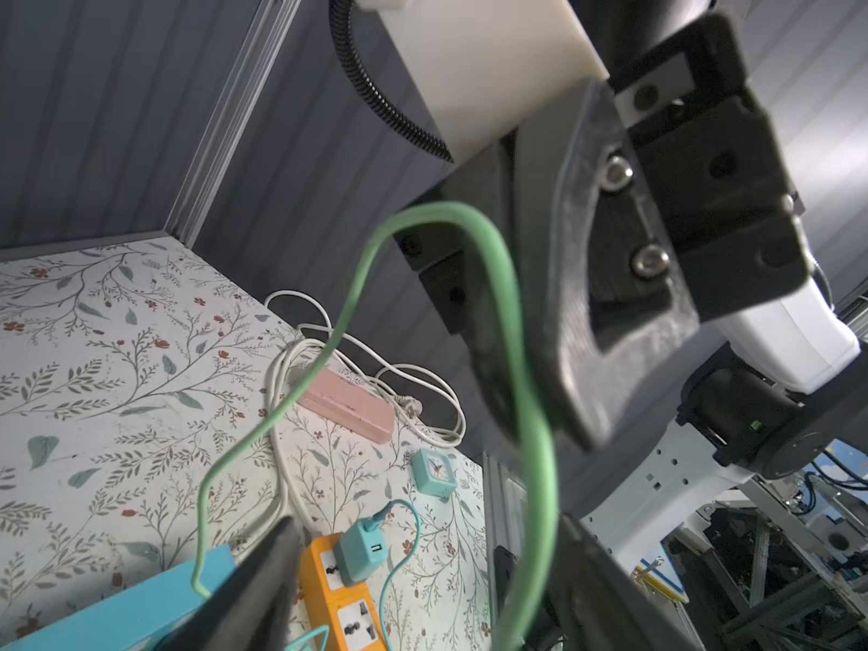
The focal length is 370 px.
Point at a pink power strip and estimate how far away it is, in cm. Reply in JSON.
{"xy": [334, 399], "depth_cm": 55.0}
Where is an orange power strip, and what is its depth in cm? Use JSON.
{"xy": [323, 598], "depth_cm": 7.5}
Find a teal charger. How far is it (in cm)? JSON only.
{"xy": [432, 466], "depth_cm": 58.0}
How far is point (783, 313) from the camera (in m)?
0.24
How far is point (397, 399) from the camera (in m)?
0.72
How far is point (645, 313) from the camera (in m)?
0.08
